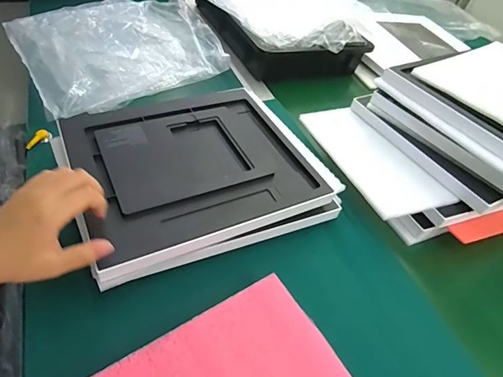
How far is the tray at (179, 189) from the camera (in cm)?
52.8
